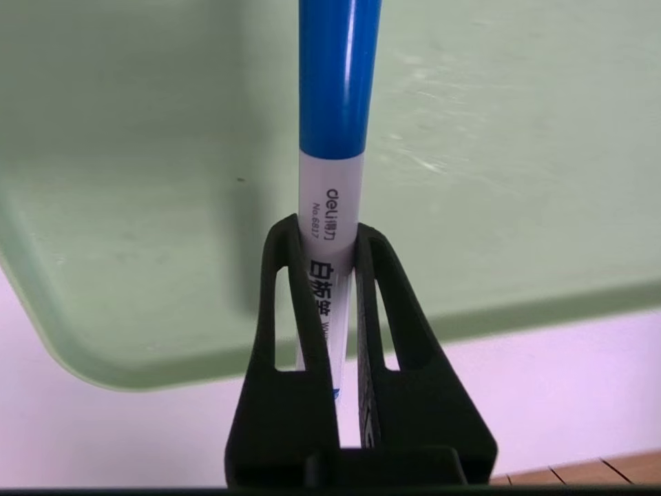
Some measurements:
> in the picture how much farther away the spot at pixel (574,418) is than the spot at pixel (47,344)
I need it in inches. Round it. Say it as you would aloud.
Four inches
